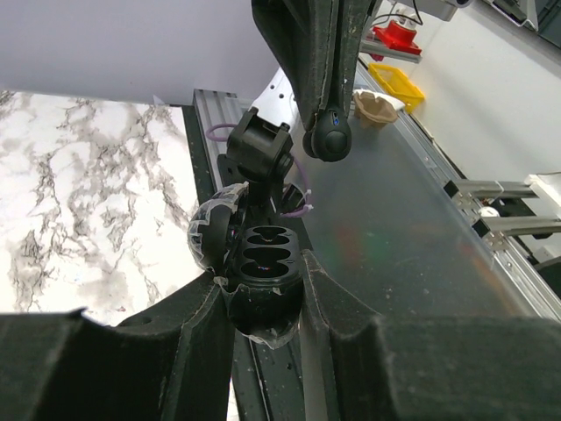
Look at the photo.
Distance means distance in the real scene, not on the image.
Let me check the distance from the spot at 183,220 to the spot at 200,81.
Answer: 348 millimetres
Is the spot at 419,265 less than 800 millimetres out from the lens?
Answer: Yes
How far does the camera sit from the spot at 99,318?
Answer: 371 millimetres
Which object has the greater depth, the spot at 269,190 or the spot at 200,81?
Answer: The spot at 200,81
